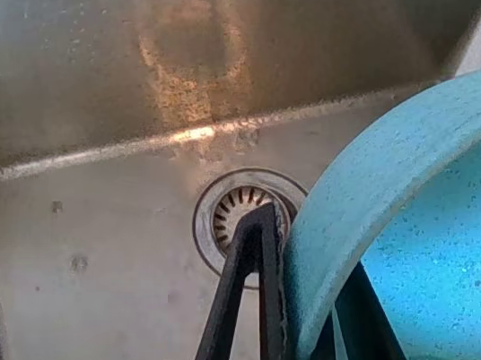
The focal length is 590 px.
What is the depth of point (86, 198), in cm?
47.8
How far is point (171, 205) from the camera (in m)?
0.49
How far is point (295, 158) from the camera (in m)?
0.51
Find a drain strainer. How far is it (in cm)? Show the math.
Pixel: (247, 189)
Endpoints: (194, 238), (299, 185)
Apparent size = √((299 − 194)² + (238 − 185)²) = 118 px
Actual size ≈ 10.2 cm
Distance from the camera = focal length × actual size ÷ apparent size = 590 × 10.2 ÷ 118 = 51.0 cm
